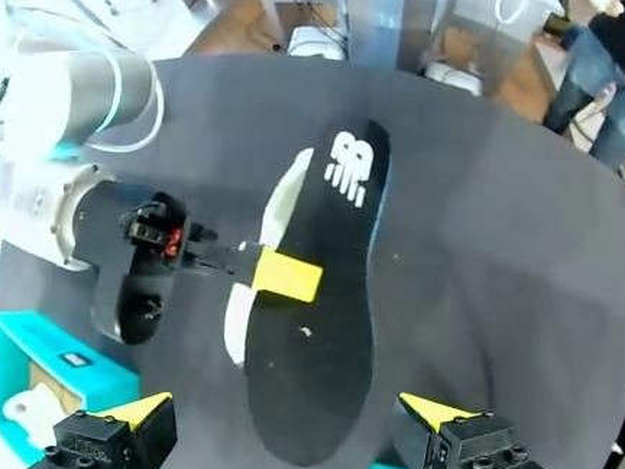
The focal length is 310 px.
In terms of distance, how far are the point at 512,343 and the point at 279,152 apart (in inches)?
18.68

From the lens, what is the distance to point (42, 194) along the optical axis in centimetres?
17.7

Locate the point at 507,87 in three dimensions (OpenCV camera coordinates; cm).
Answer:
(106.6, -84.8, 129.2)

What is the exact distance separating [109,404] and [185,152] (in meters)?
0.442

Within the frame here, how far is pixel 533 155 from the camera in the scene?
437mm

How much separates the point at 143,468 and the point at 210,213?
43.7cm

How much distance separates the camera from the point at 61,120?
0.189 metres

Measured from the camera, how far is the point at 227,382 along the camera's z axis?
40.9 centimetres

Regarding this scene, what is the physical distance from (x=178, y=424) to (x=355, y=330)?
16.24 inches

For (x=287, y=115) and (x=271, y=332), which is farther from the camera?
(x=287, y=115)

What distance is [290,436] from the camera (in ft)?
0.569

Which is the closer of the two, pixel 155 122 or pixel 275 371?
pixel 275 371

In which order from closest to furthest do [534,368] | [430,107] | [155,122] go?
[534,368], [430,107], [155,122]

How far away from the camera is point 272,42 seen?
58.03 inches

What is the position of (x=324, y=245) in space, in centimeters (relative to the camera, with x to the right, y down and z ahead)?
(0.8, 0.7, 20.1)

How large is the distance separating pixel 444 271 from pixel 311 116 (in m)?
0.320

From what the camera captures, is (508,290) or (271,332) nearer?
(271,332)

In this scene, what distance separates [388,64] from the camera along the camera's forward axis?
0.800 m

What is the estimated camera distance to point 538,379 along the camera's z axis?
0.359 meters

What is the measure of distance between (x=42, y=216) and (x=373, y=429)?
0.476 metres

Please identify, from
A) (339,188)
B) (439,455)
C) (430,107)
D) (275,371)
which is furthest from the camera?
(430,107)

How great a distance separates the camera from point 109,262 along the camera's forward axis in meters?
0.172

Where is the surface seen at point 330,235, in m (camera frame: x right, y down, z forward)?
(0.012, 0.000, 0.203)
